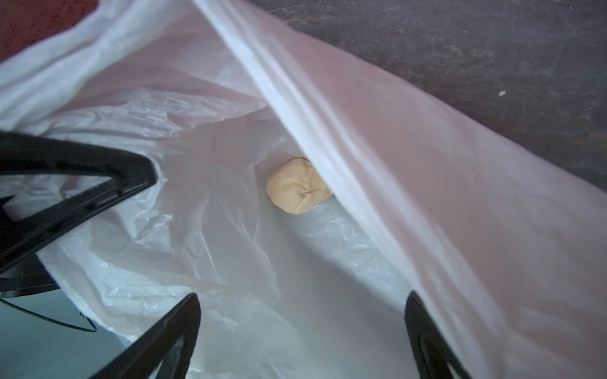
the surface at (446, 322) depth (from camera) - 3 in
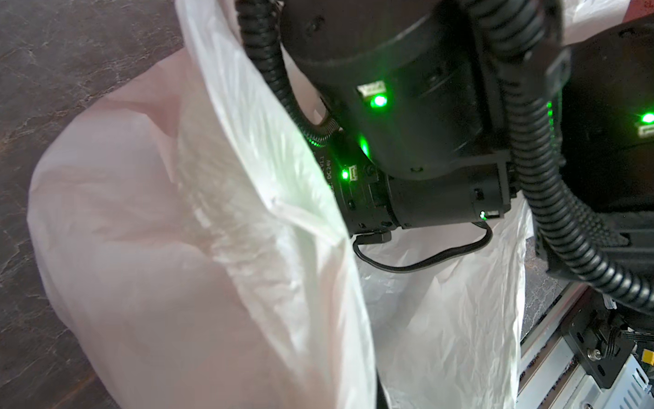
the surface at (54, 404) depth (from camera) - 9 in
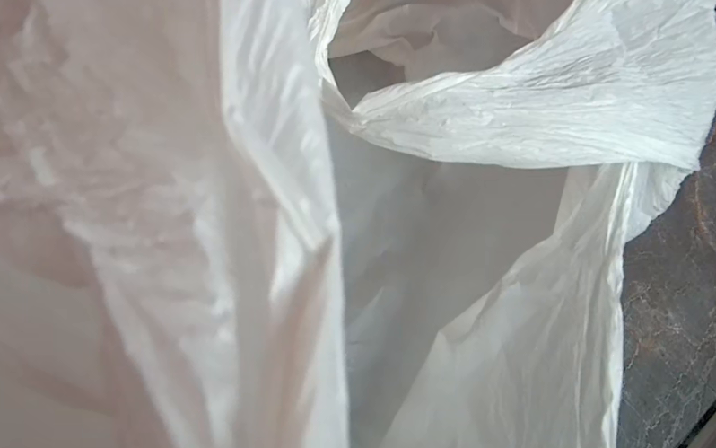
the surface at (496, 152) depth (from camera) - 6 in
